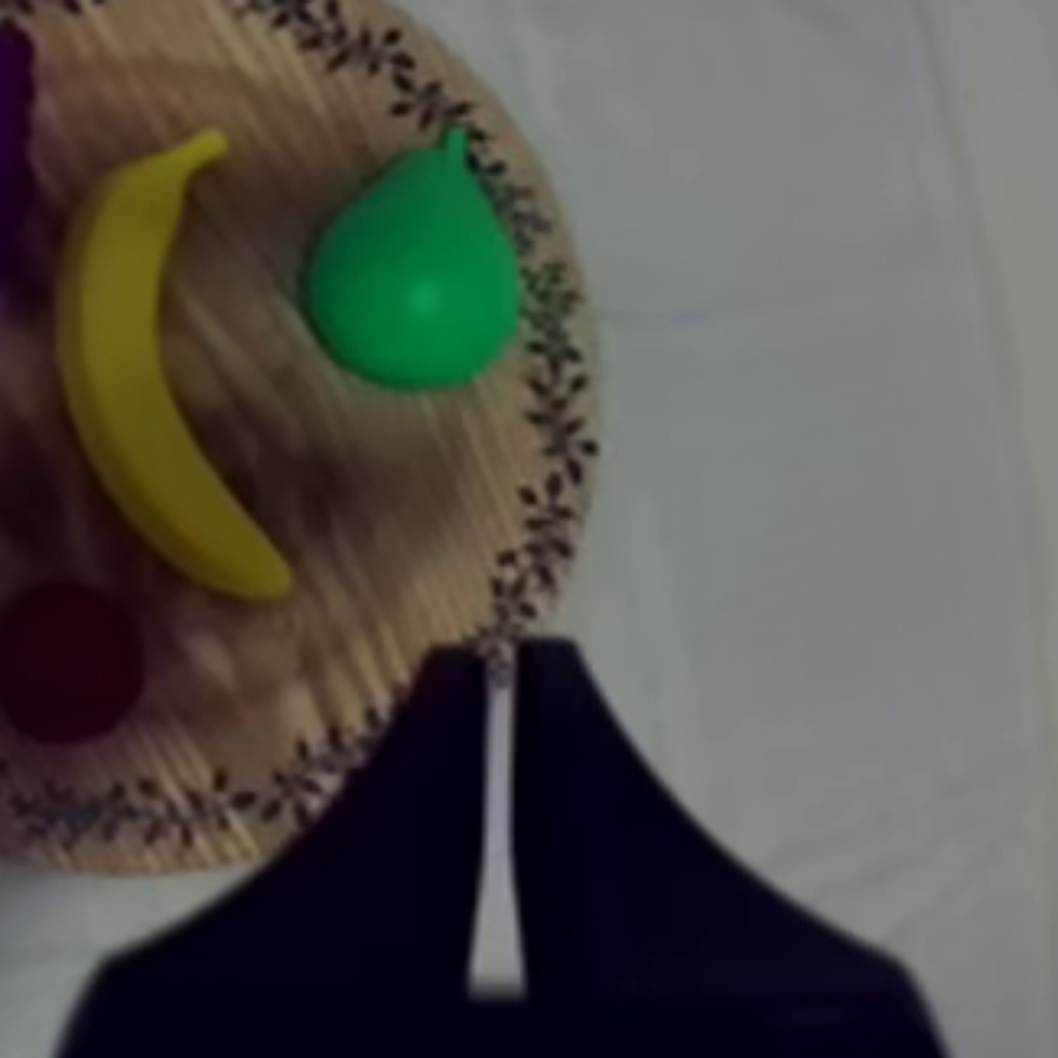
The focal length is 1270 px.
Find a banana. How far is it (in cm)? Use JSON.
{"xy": [167, 489], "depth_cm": 34.8}
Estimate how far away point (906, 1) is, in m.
0.511
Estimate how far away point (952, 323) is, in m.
0.513
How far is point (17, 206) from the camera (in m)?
0.340
